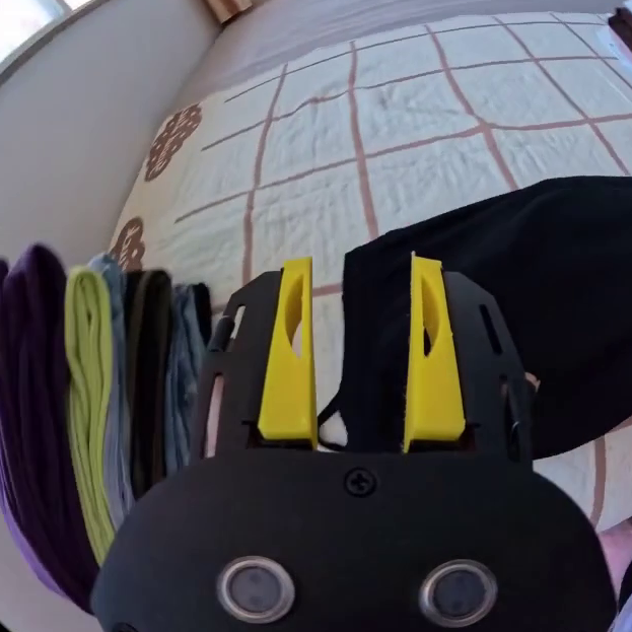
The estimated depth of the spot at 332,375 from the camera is 29 cm.
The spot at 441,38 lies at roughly 36 cm from the camera.
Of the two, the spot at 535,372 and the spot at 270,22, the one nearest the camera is the spot at 535,372.
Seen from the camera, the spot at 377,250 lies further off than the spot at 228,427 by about 23 cm.
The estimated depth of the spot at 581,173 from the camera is 21 cm.
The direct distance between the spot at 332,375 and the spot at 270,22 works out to 131 cm.
